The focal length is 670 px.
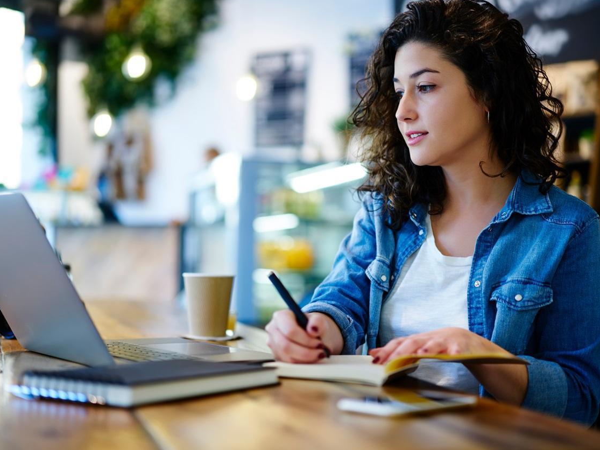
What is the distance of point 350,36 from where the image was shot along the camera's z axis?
21.1ft

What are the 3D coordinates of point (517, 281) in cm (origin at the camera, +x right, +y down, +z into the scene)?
(39, 10, 121)

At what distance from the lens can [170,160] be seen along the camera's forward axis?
7876 millimetres

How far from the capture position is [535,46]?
355cm

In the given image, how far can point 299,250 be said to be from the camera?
396 centimetres

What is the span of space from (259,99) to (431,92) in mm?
5861

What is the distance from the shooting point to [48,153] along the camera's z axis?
8418 mm

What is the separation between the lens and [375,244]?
1.45 metres

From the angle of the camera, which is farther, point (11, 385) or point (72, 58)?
point (72, 58)

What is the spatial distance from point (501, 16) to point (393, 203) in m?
0.46

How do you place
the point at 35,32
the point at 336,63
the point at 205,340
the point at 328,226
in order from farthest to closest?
1. the point at 35,32
2. the point at 336,63
3. the point at 328,226
4. the point at 205,340

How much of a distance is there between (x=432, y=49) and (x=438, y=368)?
65cm

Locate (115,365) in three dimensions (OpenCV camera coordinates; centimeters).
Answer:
(-23, 18, 85)

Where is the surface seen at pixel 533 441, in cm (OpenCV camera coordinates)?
(21, 19, 59)

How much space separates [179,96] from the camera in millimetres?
7790

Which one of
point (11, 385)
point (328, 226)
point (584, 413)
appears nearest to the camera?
point (11, 385)

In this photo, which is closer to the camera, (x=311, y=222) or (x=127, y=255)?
(x=311, y=222)

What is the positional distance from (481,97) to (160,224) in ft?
18.9

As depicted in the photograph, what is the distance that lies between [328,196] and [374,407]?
3.35 meters

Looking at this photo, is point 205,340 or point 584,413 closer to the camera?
point 584,413

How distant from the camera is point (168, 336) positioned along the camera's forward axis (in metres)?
1.40

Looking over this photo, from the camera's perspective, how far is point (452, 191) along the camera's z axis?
4.81 feet

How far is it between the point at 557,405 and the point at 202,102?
22.6ft
